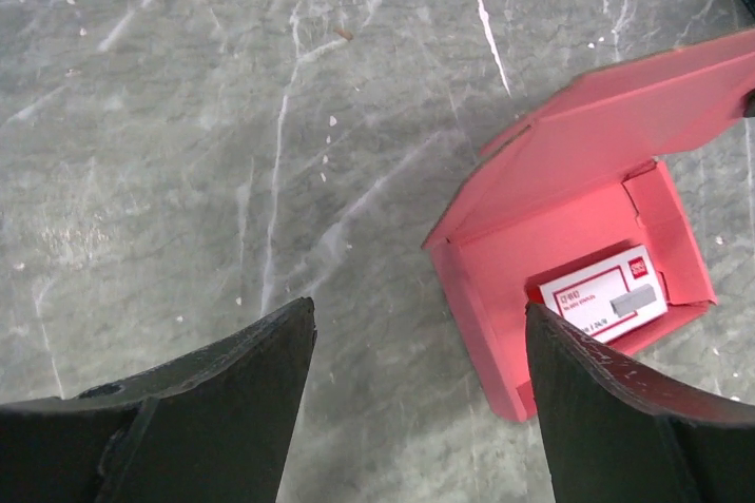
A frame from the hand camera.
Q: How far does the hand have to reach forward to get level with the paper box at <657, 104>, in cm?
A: Approx. 5.2 cm.
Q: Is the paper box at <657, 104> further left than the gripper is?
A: No.
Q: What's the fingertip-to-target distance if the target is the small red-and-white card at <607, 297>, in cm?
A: It's 11.4 cm.
